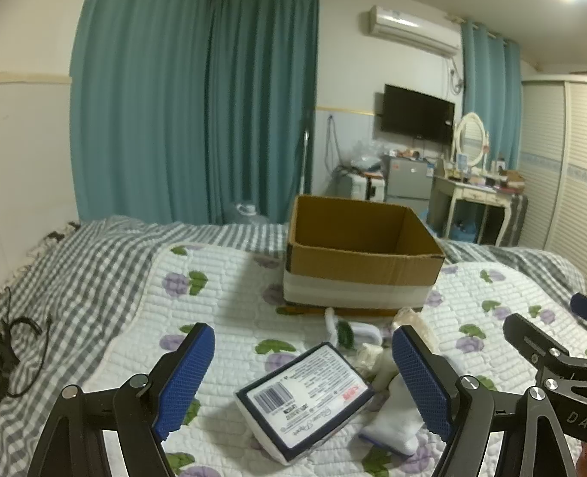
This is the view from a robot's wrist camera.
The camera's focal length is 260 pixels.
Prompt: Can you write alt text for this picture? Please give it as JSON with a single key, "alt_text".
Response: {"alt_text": "Robot gripper fingers above a bed with a floral quilt, an open cardboard box and a labelled package, in a bedroom with teal curtains"}

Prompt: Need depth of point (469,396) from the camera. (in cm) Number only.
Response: 5.9

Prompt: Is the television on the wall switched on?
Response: No, its screen is dark.

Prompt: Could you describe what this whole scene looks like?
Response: This is a bedroom seen over a bed with a white floral quilt and grey-and-white checked fabric, where an open cardboard box, a labelled package and some pale, crumpled items are lying. Behind the bed are tall teal curtains, a wall-mounted TV and air conditioner, a small fridge and a white vanity table with a mirror. Black and blue gripper fingers reach in from the bottom and right edges.

